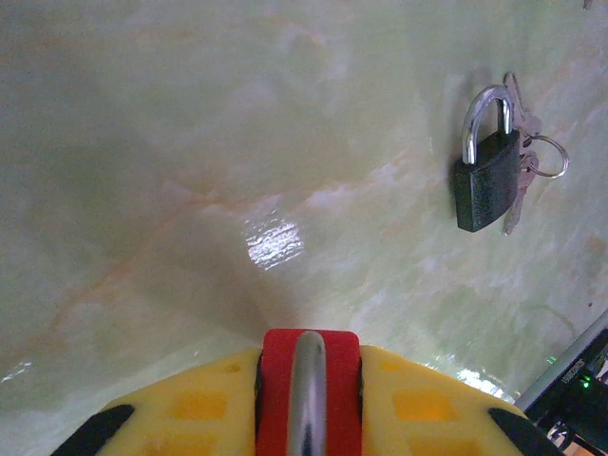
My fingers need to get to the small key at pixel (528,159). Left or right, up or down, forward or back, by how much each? right by 0.097 m / up by 0.019 m / forward by 0.092 m
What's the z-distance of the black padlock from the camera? 0.132 m
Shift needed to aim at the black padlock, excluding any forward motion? right by 0.063 m / up by 0.025 m
